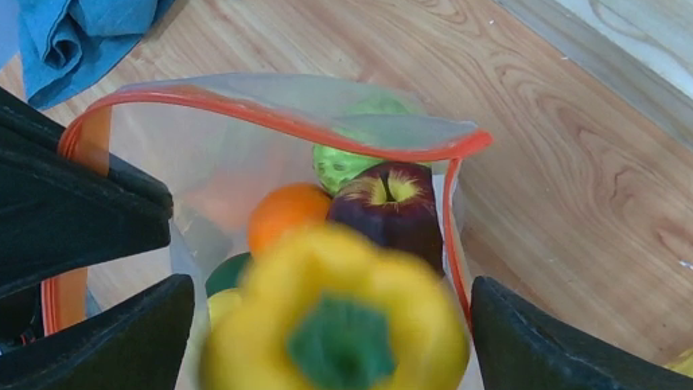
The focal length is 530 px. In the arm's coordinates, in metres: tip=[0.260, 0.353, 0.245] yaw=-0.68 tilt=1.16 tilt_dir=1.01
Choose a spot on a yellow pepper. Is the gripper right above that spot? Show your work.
Yellow pepper: pixel (334, 365)
Spot straight below the gripper: (329, 289)
Error right in the picture ≈ 0.006 m
Error up in the picture ≈ -0.021 m
Picture right, in the arm's axes = (cos(yaw), sin(yaw)) = (cos(-0.68), sin(-0.68)) = (0.778, -0.629)
Picture up, in the arm's axes = (-sin(yaw), cos(yaw)) = (0.629, 0.778)
Move = error right * picture right + error up * picture up = 0.006 * (0.778, -0.629) + (-0.021) * (0.629, 0.778) = (-0.009, -0.020) m
Goal = tip + move = (0.260, 0.353) + (-0.009, -0.020) = (0.251, 0.333) m
Distance to move = sqrt((-0.009)^2 + (-0.020)^2) = 0.022 m
Lined up (within 0.02 m)? 0.022 >= 0.02, so no
